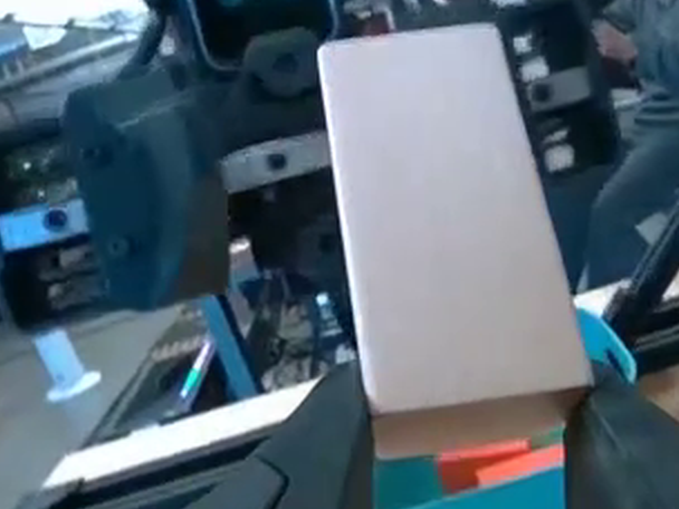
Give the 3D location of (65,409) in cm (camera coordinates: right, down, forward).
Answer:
(-132.1, 75.5, 359.2)

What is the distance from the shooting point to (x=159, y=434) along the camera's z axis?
73.5 centimetres

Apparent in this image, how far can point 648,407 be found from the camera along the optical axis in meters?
0.086

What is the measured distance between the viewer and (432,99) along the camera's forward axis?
0.112 meters

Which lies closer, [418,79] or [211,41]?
[418,79]

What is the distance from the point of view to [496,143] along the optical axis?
108 millimetres

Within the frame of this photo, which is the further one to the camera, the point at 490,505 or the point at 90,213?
the point at 490,505

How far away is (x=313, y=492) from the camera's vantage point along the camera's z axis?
0.226 feet

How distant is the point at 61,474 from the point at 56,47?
462.2 cm

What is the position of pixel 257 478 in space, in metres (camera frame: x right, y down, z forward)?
(-0.008, 0.022, 0.070)

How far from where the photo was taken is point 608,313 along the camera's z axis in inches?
20.39

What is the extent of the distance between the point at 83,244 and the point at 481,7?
12.6 centimetres

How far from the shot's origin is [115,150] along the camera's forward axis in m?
0.181

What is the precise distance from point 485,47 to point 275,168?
0.094 m

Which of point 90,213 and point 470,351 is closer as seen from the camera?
point 470,351

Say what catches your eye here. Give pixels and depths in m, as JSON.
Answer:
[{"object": "smooth tan wooden block", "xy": [443, 224], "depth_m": 0.102}]

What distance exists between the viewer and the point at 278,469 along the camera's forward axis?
72 millimetres

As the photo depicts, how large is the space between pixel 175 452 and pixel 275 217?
506 millimetres
